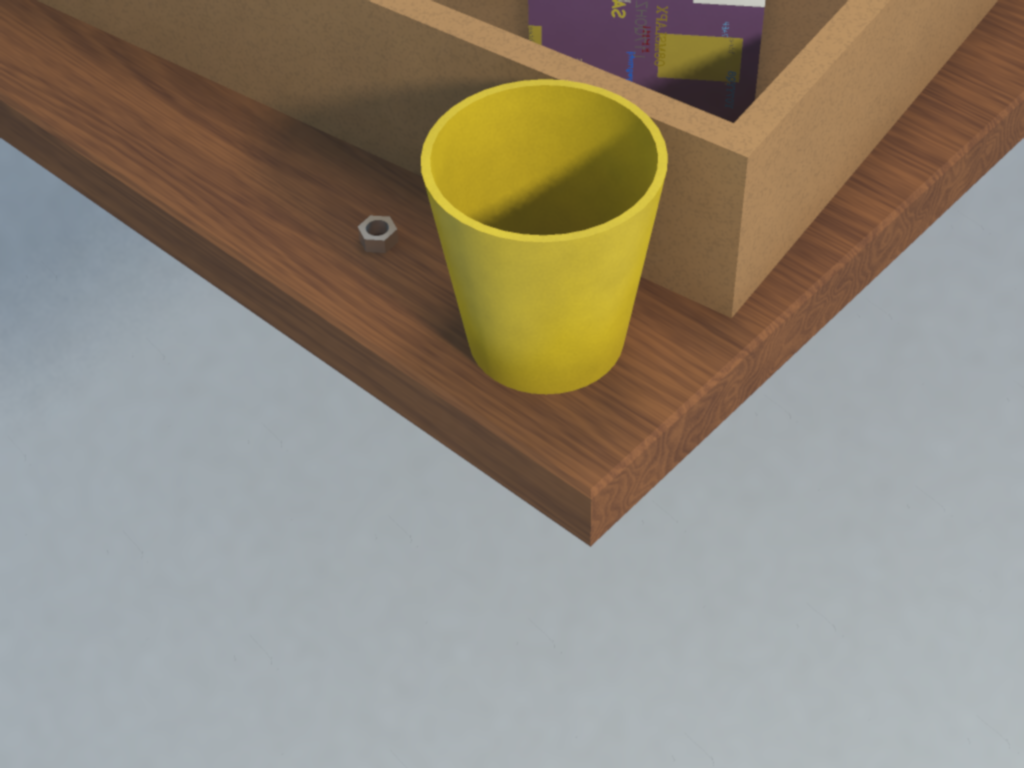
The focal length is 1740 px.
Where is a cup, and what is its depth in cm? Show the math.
Location: (545, 186)
Edges: (491, 376), (564, 80)
Size in pixels = sqrt((564 - 491)^2 + (376 - 80)^2) = 305 px
Physical size: about 10.3 cm
Distance = focal length * physical size / size in pixels = 1740 * 10.3 / 305 = 58.8 cm
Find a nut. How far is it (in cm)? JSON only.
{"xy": [378, 227], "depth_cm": 65.0}
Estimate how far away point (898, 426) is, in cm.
151.7
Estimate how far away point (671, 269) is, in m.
0.62
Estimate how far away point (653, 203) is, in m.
0.54
